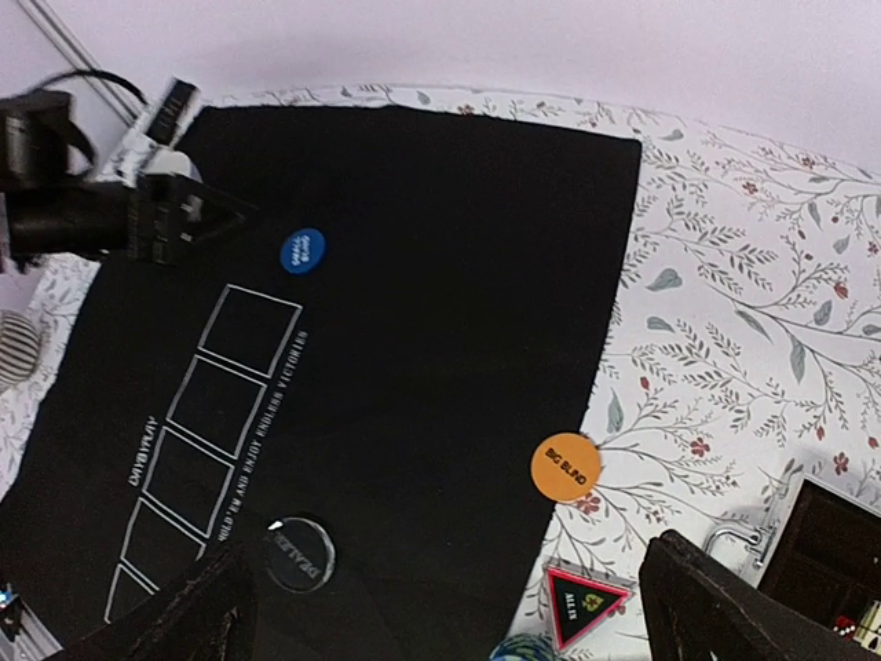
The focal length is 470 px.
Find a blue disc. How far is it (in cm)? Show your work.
Location: (304, 247)
Edges: (285, 269), (321, 233)
Apparent size = sqrt((321 - 285)**2 + (269 - 233)**2) = 51 px
Actual size ~ 4.8 cm
Distance = focal length * actual size / apparent size = 470 * 4.8 / 51 = 44.2 cm
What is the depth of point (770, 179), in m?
0.357
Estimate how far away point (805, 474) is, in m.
0.238
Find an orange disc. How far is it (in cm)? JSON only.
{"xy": [567, 467], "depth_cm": 30.7}
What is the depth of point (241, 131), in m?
0.535
